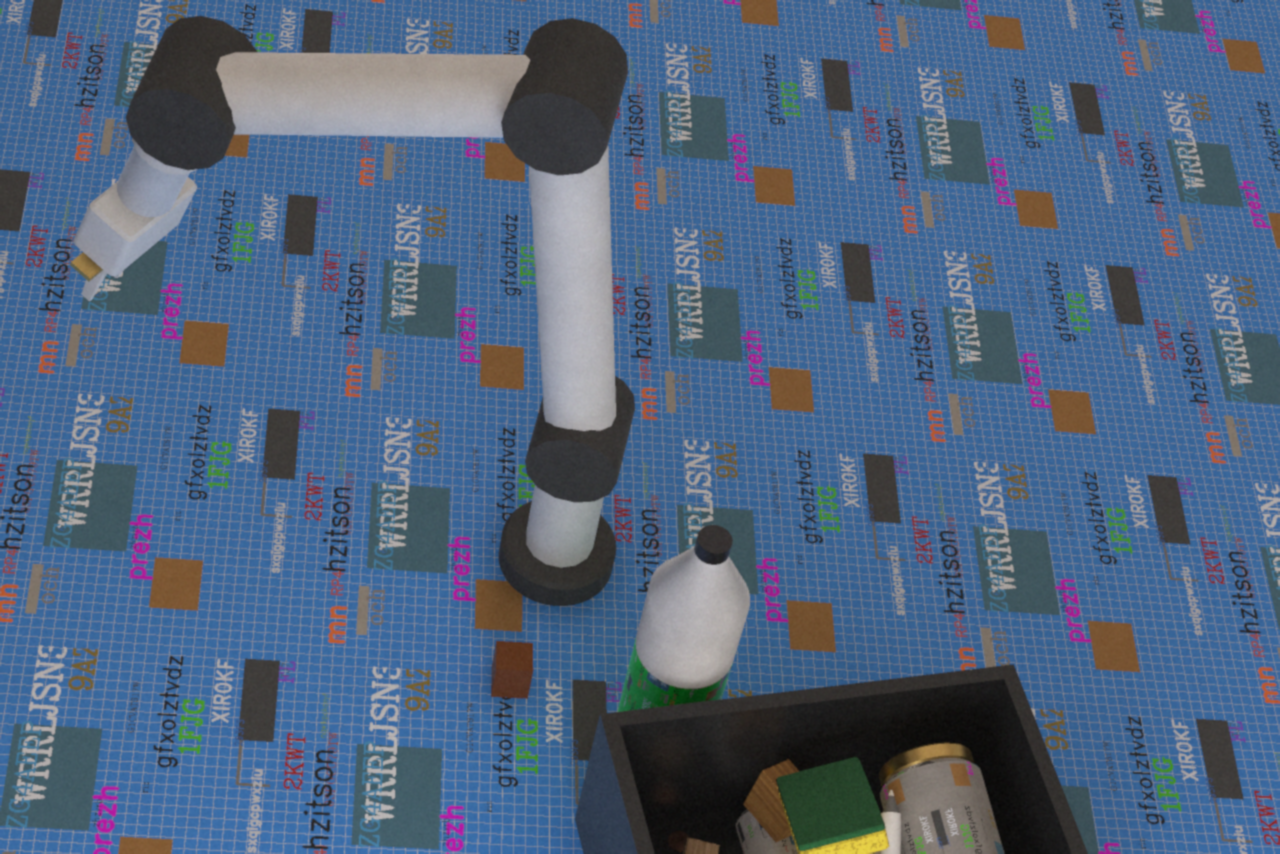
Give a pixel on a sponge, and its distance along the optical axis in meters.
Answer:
[832, 810], 2.109 meters

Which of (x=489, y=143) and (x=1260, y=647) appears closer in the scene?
(x=1260, y=647)

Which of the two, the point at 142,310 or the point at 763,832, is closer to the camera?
the point at 763,832

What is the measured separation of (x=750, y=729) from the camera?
2189mm

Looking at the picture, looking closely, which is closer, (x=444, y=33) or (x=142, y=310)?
(x=142, y=310)

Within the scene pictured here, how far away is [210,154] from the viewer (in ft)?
6.644

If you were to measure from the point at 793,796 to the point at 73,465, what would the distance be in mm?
791

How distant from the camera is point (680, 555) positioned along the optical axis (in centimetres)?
213.8

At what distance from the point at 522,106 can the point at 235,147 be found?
2.849 feet

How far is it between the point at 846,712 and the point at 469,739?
352 mm

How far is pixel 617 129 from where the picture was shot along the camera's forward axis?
2.859 meters

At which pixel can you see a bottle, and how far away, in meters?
(688, 627), 2.126 meters

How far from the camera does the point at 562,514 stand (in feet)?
7.686

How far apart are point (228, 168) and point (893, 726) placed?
0.992m

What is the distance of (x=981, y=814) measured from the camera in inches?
84.11

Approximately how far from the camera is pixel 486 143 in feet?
9.230

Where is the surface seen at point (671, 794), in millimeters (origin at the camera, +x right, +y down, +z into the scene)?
(28, 327, 2245)

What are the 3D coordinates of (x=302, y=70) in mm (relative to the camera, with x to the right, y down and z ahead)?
(-268, -283, 2001)

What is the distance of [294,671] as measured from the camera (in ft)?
7.625
